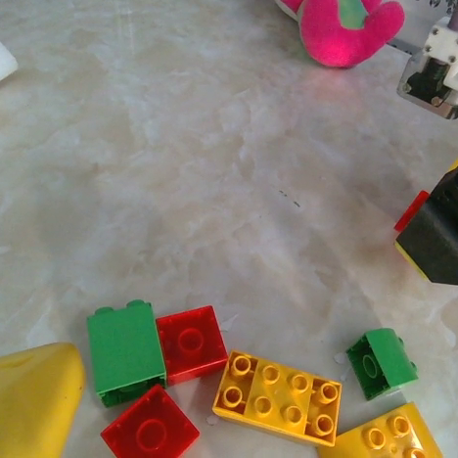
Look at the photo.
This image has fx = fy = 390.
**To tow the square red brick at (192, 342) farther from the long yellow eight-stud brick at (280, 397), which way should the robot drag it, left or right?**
Left

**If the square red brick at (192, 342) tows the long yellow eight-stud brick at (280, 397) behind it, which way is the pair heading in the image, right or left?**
Left

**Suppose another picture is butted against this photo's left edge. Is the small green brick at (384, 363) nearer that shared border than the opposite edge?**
No

